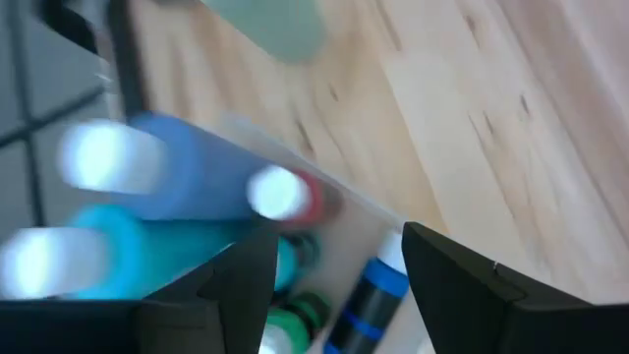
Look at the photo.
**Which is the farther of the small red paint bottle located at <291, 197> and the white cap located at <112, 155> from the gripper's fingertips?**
the white cap

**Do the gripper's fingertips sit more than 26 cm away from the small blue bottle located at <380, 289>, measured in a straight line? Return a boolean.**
false

